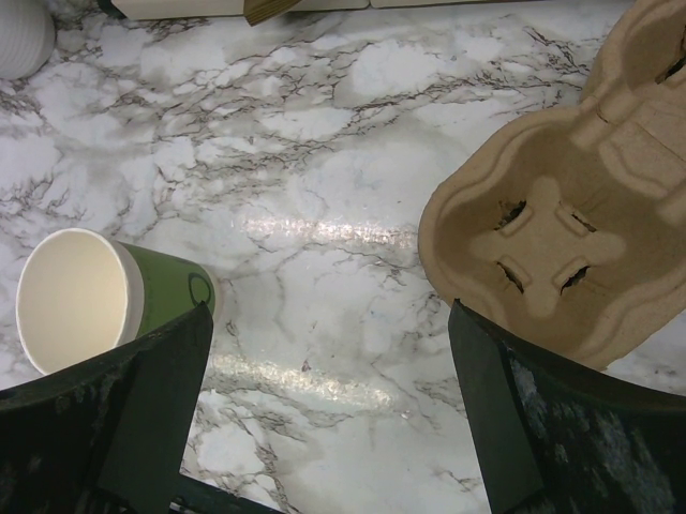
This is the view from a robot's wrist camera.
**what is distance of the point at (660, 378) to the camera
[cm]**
about 24.0 centimeters

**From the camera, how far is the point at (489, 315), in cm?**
about 18.7 centimeters

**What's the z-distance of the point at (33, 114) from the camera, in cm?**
about 42.3 centimeters

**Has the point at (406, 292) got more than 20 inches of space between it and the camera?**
no

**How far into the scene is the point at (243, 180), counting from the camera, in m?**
about 0.339 meters

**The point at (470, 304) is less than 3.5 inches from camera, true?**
no

